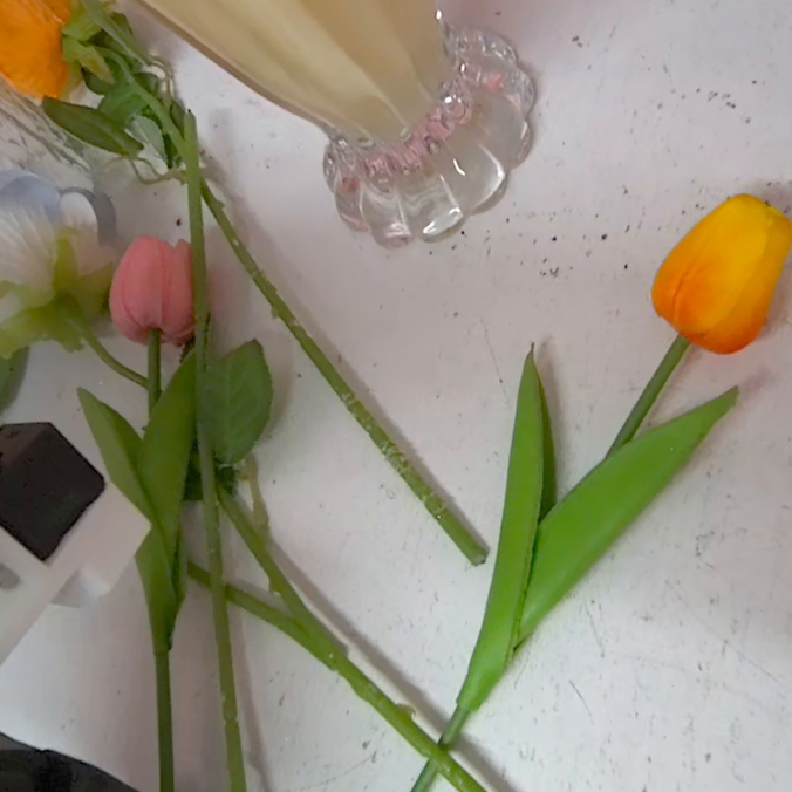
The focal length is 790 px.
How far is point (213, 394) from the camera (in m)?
0.314
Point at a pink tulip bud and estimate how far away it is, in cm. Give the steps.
Position in the image: (152, 291)
Edge pixels: (148, 335), (160, 240)
Size in the image = √((160 - 148)² + (335 - 240)²) = 96 px
Physical size ≈ 3.8 cm
Distance = focal length × physical size / size in the image = 790 × 3.8 / 96 = 31.3 cm
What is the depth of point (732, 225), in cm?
23.7
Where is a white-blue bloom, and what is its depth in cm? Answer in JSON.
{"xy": [6, 255], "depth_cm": 33.0}
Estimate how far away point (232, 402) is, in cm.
30.9
